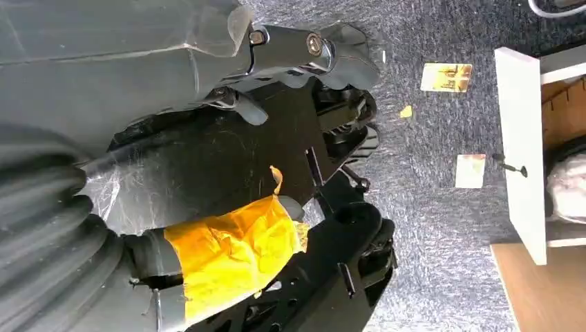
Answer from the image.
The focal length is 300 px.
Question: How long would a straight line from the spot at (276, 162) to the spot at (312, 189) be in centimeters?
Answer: 3.4 centimetres

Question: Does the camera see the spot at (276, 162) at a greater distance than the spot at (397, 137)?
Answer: no

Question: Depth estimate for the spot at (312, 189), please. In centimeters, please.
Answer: 18.9 centimetres

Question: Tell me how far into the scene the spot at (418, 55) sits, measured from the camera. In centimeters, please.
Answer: 39.4 centimetres

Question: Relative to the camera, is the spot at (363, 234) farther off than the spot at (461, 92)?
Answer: no

